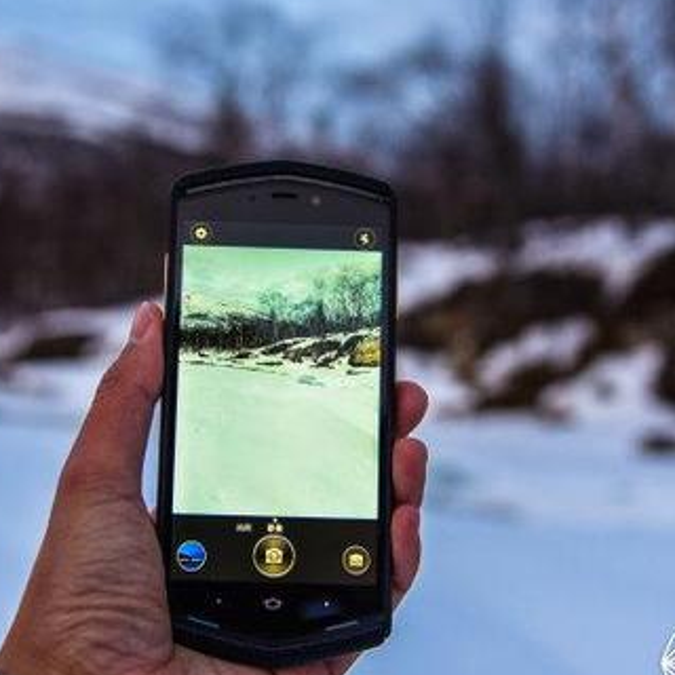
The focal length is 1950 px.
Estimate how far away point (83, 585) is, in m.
0.550
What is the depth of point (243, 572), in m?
0.593
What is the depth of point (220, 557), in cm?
59.4
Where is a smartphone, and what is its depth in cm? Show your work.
Pixel: (277, 412)
Opposite edges: (273, 665), (281, 163)
Size in the image = √((281 - 273)² + (665 - 163)²) = 502 px
Physical size ≈ 15.4 cm
Depth = focal length × physical size / size in the image = 1950 × 15.4 / 502 = 59.8 cm
